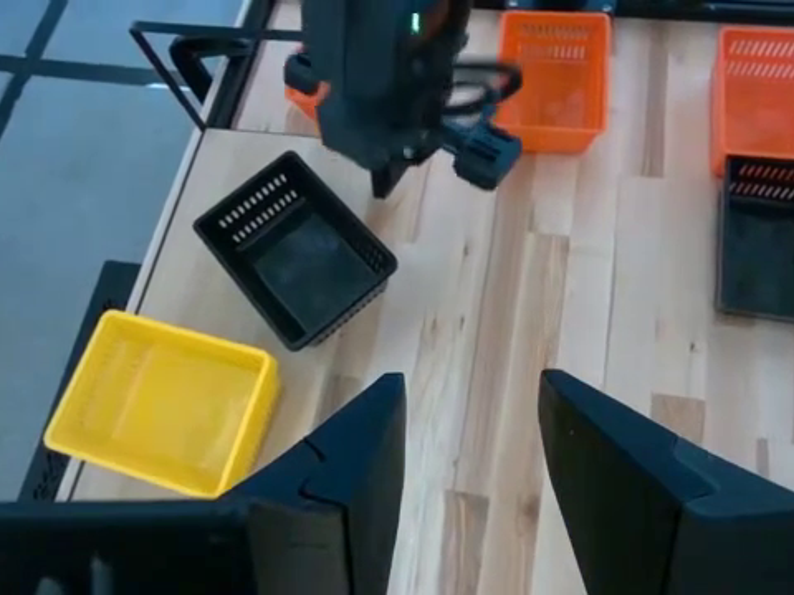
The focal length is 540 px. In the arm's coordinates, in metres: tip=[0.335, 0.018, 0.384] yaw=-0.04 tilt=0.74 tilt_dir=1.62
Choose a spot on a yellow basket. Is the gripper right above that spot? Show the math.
Yellow basket: at (164, 407)
Going straight down, the gripper lands at: (473, 492)
Gap right in the picture ≈ -0.263 m
Gap up in the picture ≈ 0.068 m
Picture right, in the arm's axes = (cos(yaw), sin(yaw)) = (cos(-0.04), sin(-0.04)) = (0.999, -0.040)
Picture up, in the arm's axes = (-sin(yaw), cos(yaw)) = (0.040, 0.999)
Move = gap right * picture right + gap up * picture up = -0.263 * (0.999, -0.040) + 0.068 * (0.040, 0.999) = (-0.260, 0.078) m
Goal = tip + move = (0.335, 0.018) + (-0.260, 0.078) = (0.075, 0.096) m
Distance to move = sqrt((-0.260)^2 + 0.078^2) = 0.271 m
Lined up (within 0.02 m)? 0.271 >= 0.02, so no
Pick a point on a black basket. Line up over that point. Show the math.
Black basket: at (308, 263)
Going straight down, the gripper lands at: (473, 492)
Gap right in the picture ≈ -0.152 m
Gap up in the picture ≈ 0.210 m
Picture right, in the arm's axes = (cos(yaw), sin(yaw)) = (cos(-0.04), sin(-0.04)) = (0.999, -0.040)
Picture up, in the arm's axes = (-sin(yaw), cos(yaw)) = (0.040, 0.999)
Move = gap right * picture right + gap up * picture up = -0.152 * (0.999, -0.040) + 0.210 * (0.040, 0.999) = (-0.143, 0.216) m
Goal = tip + move = (0.335, 0.018) + (-0.143, 0.216) = (0.192, 0.234) m
Distance to move = sqrt((-0.143)^2 + 0.216^2) = 0.259 m
Lined up to begin with (within 0.02 m)? 0.259 >= 0.02, so no
